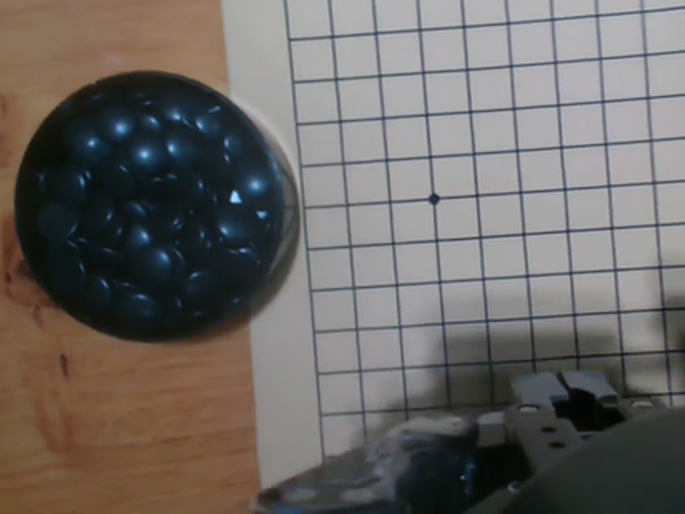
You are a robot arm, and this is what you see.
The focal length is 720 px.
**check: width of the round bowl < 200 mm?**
Yes.

